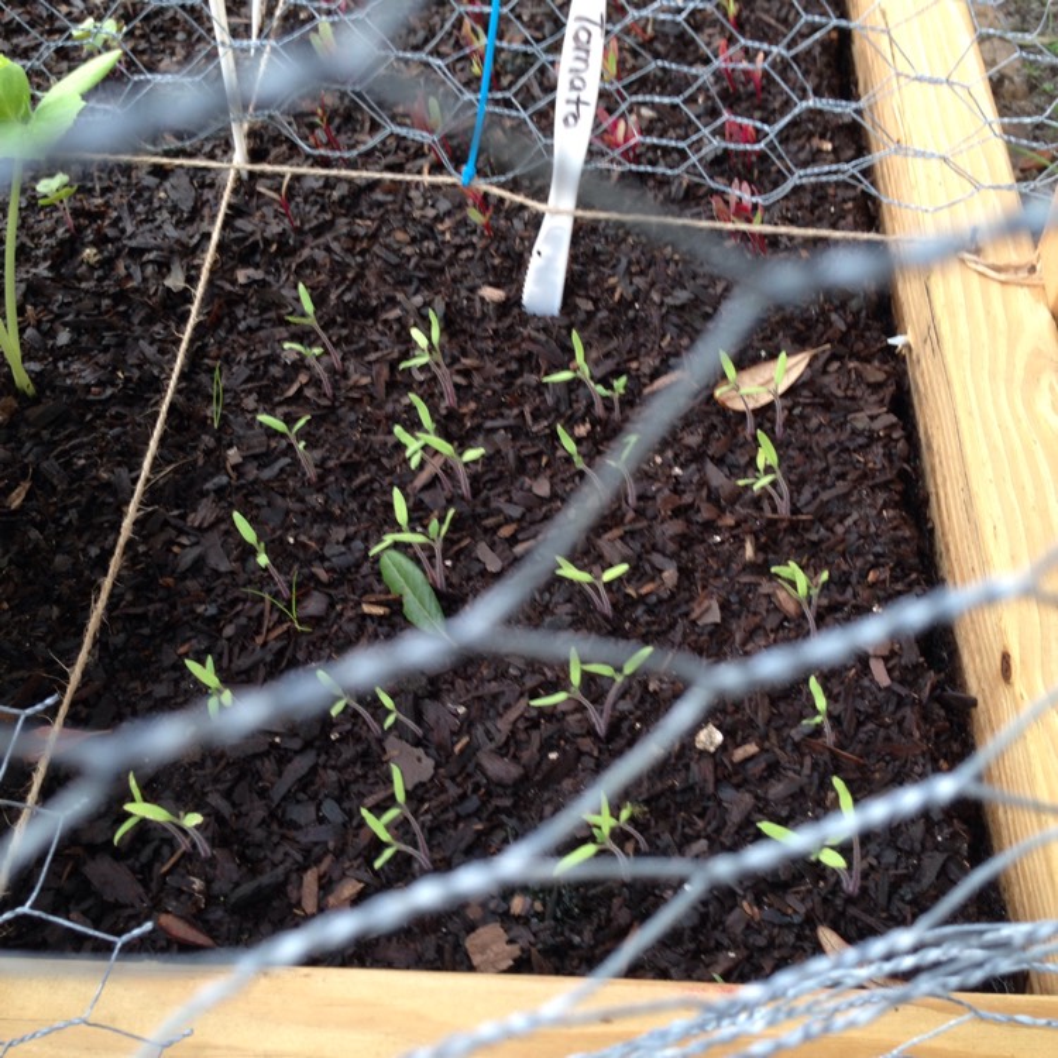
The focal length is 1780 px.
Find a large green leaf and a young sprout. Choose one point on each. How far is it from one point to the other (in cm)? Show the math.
Large green leaf: pixel (412, 591), depth ~ 67.5 cm
Young sprout: pixel (583, 698), depth ~ 64.0 cm
Gap across the image ~ 7.4 cm
Depth gap = 67.5 - 64.0 = 3.5 cm
Distance = sqrt(gap across the image**2 + depth gap**2) = sqrt(7.4**2 + 3.5**2) = 8.2 cm
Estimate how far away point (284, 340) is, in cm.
75.9
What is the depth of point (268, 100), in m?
0.828
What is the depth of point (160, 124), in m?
0.833
